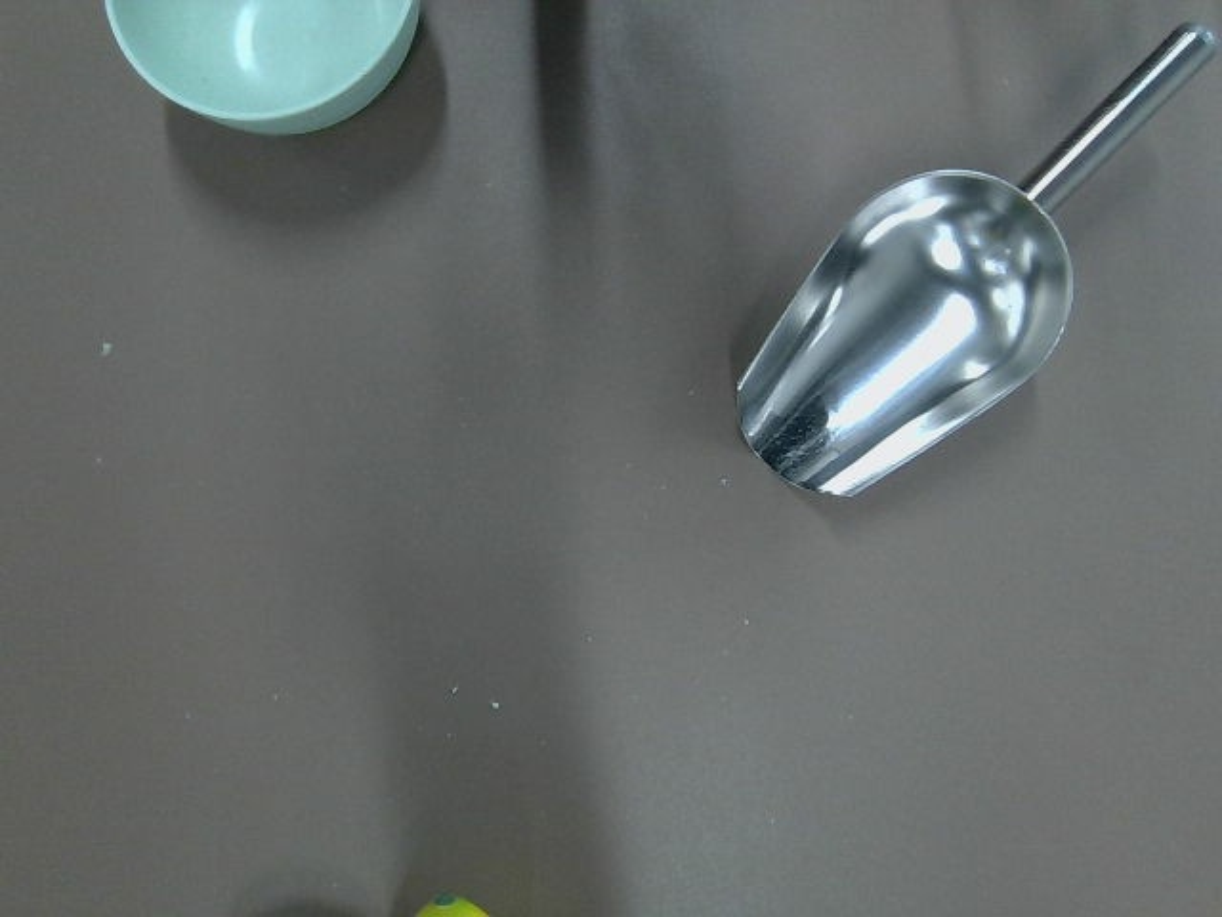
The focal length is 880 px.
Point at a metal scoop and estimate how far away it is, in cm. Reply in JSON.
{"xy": [907, 323], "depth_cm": 37.3}
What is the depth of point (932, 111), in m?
0.403
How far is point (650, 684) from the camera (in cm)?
39.2
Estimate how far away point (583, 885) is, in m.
0.387
